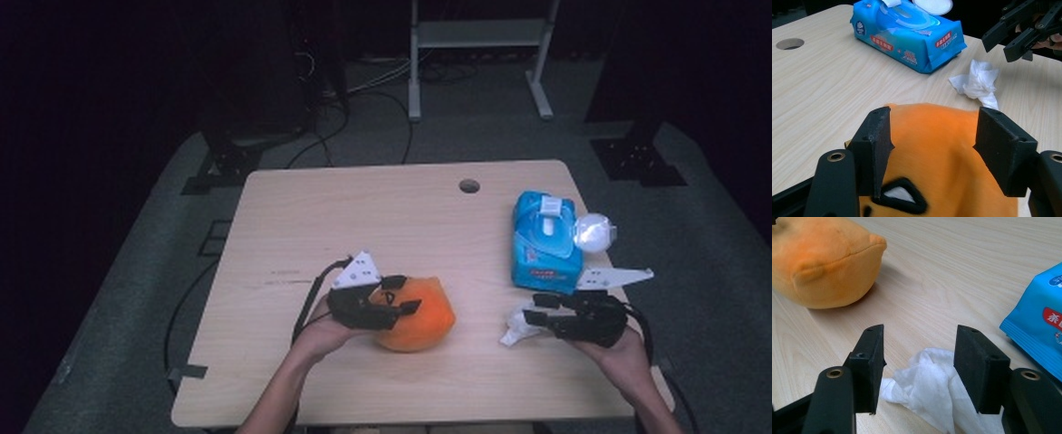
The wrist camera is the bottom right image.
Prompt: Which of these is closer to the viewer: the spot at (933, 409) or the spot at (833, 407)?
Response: the spot at (833, 407)

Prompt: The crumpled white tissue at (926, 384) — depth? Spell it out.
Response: fourteen centimetres

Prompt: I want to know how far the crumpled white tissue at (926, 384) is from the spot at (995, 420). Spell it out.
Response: five centimetres

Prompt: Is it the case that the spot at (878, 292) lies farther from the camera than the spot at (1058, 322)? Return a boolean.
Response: true

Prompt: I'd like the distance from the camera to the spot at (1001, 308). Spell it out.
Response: twenty-two centimetres

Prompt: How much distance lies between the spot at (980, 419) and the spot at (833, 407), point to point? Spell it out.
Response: twelve centimetres

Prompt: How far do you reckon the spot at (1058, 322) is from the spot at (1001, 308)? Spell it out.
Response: eight centimetres

